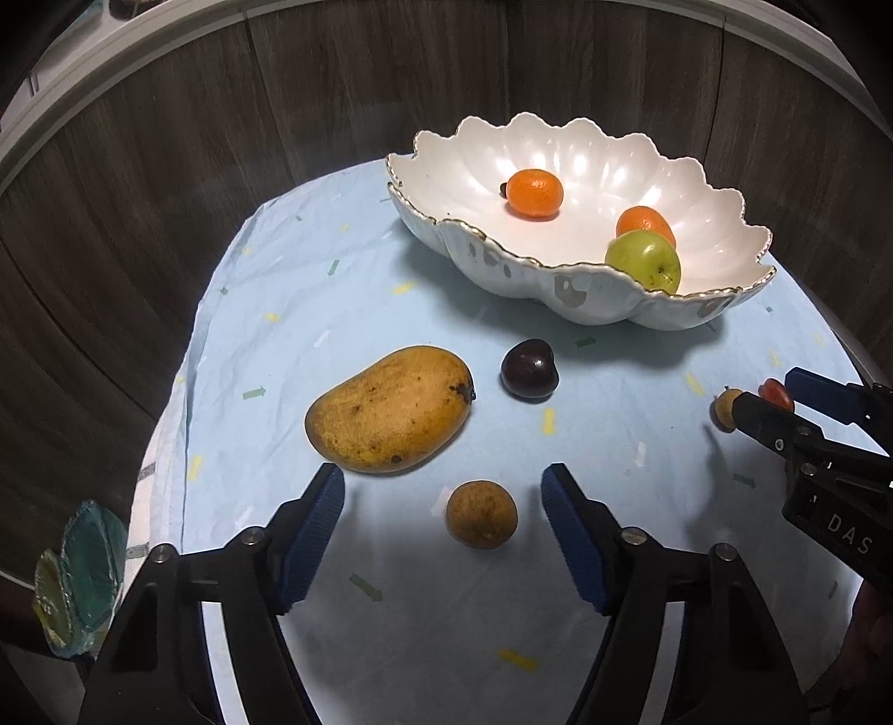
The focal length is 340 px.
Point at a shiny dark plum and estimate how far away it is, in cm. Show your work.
Location: (529, 370)
Edge pixels: (520, 342), (536, 403)
Size in pixels = √((536 - 520)² + (403 - 342)²) = 63 px
True size ≈ 3.0 cm
Depth = focal length × true size / size in pixels = 340 × 3.0 / 63 = 16.2 cm
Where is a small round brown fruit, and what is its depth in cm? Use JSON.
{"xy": [481, 515], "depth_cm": 11.6}
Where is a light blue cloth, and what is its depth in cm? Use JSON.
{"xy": [358, 279], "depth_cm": 22.5}
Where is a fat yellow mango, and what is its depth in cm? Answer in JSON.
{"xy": [391, 409], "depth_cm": 13.2}
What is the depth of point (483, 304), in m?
0.204
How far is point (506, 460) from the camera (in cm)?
14.8
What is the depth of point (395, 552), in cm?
12.8
